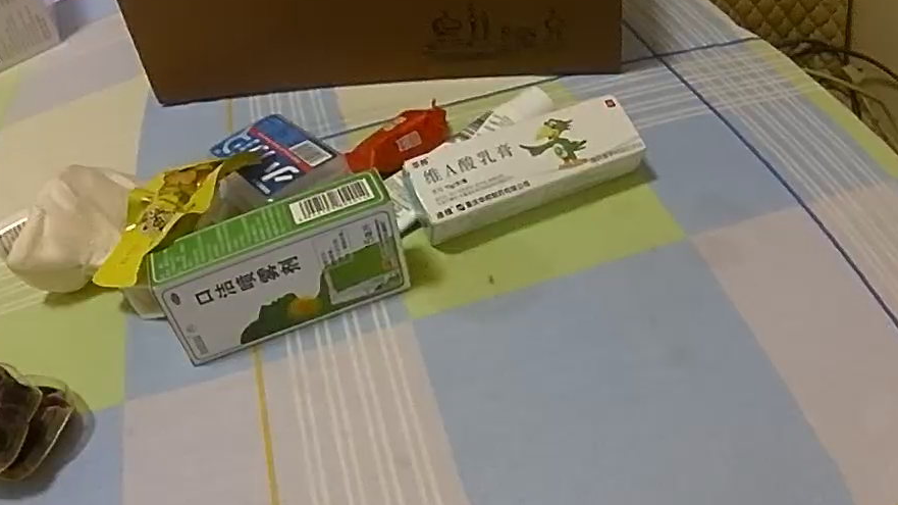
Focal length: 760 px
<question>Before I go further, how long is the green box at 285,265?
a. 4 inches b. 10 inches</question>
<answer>a.</answer>
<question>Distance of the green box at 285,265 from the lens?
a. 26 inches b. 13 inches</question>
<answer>b.</answer>
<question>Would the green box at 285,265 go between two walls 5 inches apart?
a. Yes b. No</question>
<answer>a.</answer>
